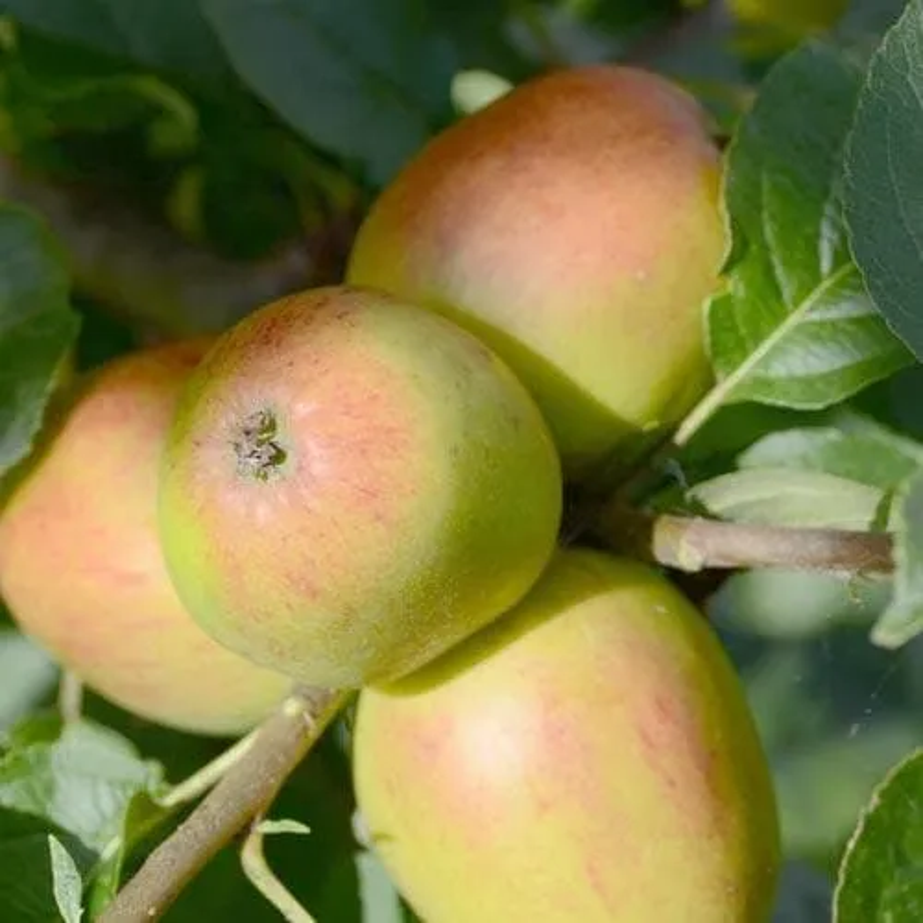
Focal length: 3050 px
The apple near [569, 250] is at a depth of 0.522 m.
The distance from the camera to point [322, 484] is 0.471 m.
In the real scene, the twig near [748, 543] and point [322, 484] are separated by 0.076 m, point to point.
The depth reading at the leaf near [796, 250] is 0.545 m.
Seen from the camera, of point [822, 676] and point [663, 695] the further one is point [822, 676].
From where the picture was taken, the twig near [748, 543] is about 0.502 m away.
